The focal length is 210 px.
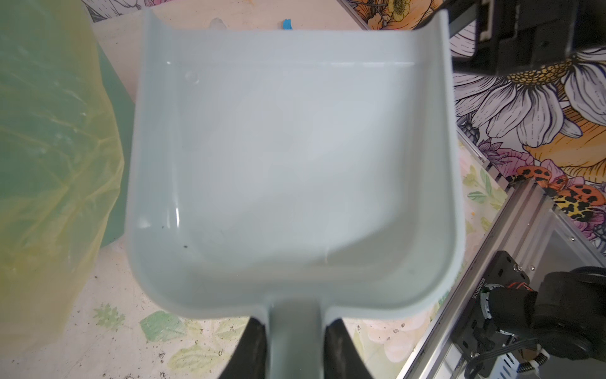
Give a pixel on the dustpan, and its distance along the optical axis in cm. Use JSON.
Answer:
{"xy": [295, 157], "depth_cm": 10.4}

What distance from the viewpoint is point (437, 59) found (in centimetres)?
9.9

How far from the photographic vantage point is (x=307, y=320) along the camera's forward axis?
0.246 feet

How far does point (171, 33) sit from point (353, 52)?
88 millimetres

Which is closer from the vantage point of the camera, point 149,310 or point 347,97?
point 347,97

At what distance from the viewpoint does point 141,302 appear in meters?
0.263

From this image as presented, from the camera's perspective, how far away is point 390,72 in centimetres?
10.2

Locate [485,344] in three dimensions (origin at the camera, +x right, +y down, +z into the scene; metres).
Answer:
(0.297, 0.237, 0.334)

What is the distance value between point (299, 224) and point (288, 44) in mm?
80

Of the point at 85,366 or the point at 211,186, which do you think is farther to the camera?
the point at 85,366

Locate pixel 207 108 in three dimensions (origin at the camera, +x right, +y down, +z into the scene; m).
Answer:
(-0.043, -0.034, 0.105)

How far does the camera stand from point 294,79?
104 mm

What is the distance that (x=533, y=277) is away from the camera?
0.412 metres

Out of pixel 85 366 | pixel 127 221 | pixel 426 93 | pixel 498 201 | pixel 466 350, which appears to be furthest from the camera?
pixel 498 201

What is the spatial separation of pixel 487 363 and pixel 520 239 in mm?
246

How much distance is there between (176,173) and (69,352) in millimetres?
296

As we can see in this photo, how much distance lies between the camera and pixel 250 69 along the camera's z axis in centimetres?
10.4

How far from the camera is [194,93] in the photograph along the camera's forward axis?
104 millimetres
